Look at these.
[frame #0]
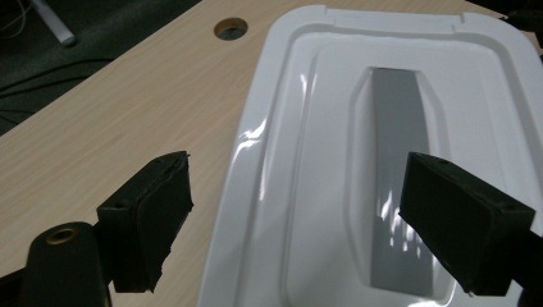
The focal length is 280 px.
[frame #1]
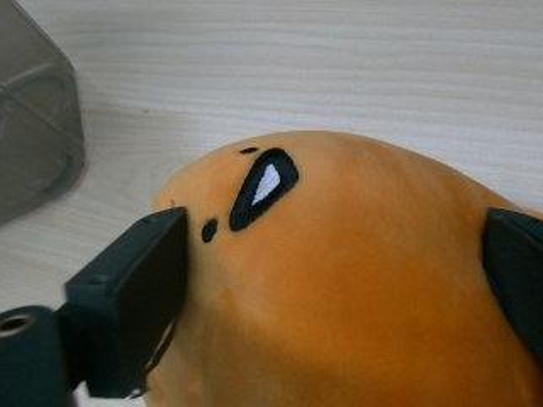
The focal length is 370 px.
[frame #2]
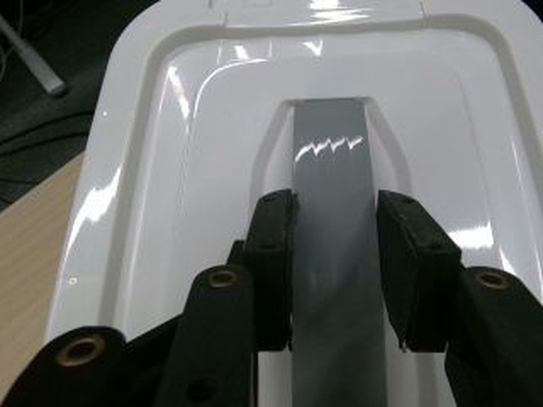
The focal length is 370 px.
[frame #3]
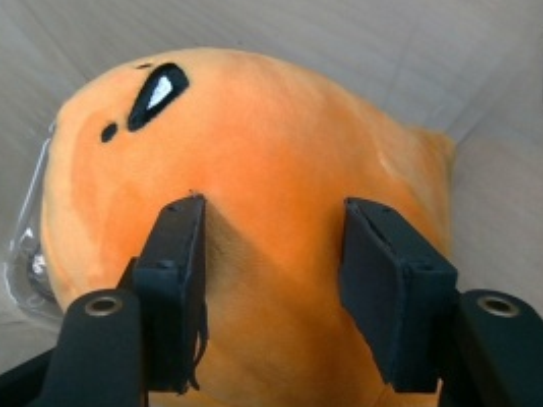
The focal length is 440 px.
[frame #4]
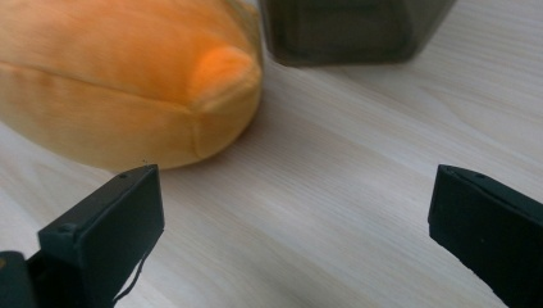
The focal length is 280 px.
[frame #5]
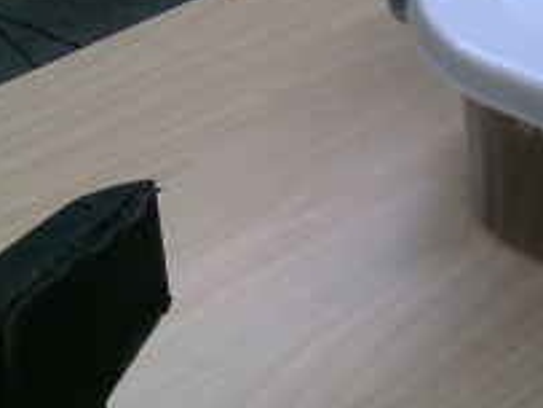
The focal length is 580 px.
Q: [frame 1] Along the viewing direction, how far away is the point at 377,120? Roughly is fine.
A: 8 inches.
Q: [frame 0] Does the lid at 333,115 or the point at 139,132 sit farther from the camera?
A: The point at 139,132.
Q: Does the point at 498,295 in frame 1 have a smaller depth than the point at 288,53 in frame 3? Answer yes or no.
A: Yes.
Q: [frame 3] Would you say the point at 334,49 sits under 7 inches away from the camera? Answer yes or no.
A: No.
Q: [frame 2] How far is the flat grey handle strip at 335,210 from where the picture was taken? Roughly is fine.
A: 4 inches.
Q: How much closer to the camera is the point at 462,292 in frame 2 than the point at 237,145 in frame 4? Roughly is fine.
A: 5 inches.
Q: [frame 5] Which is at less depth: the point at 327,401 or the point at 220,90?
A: The point at 327,401.
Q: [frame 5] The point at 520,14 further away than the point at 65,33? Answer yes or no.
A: No.
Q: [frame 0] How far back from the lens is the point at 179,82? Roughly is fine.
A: 14 inches.
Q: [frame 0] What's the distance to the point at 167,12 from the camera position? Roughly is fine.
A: 57 inches.
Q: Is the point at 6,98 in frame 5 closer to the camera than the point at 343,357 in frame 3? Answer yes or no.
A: No.
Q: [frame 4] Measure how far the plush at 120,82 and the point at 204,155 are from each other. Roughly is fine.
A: 2 inches.
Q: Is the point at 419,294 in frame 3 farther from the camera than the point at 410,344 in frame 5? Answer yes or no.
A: No.
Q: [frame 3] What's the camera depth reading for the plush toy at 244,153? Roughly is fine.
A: 4 inches.
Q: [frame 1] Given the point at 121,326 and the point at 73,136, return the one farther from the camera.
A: The point at 73,136.
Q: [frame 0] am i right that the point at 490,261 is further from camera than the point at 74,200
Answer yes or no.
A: No.
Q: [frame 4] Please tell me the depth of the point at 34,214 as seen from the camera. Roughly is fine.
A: 7 inches.
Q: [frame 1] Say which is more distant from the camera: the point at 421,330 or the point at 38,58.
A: The point at 38,58.
